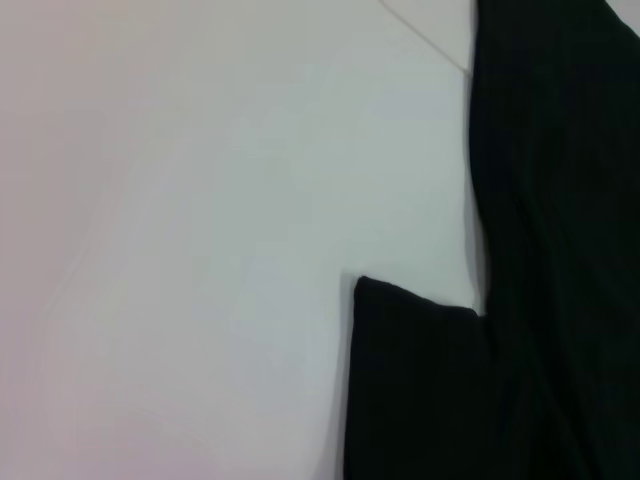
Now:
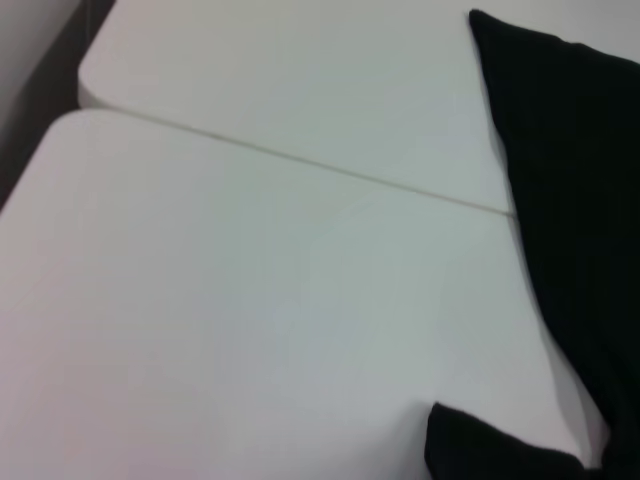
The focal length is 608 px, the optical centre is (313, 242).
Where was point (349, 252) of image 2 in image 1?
[309, 32]
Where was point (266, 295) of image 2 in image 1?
[217, 32]
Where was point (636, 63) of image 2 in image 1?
out of view
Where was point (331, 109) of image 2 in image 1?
out of view
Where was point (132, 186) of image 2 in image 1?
out of view
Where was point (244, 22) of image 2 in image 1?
out of view
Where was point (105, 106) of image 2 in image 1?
out of view
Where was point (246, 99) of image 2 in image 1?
out of view
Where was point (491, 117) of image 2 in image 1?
out of view
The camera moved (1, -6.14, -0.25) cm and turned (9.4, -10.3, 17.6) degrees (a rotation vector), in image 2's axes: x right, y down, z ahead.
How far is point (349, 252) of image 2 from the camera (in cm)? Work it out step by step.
Same point in image 1: (309, 32)
Lens distortion: small
Without the rotation = (309, 32) rotated by (-9.4, 10.3, -17.6) degrees = (369, 131)
Disparity in y = 131 - 252 = -121 px
Pixels from centre = 131 - 242 = -111 px
Depth = (focal length × move down - pixels from centre × move ahead) / disparity = (608 × (-6.14) - (-111) × (-0.25)) / (-121) = (-3733.12 - 27.75) / (-121) = -3760.87 / (-121) = 31.1 cm
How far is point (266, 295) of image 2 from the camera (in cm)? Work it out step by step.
Same point in image 1: (217, 32)
Lens distortion: small
Without the rotation = (217, 32) rotated by (-9.4, 10.3, -17.6) degrees = (286, 160)
Disparity in y = 160 - 295 = -135 px
Pixels from centre = 160 - 242 = -82 px
Depth = (focal length × move down - pixels from centre × move ahead) / disparity = (608 × (-6.14) - (-82) × (-0.25)) / (-135) = (-3733.12 - 20.5) / (-135) = -3753.62 / (-135) = 27.8 cm
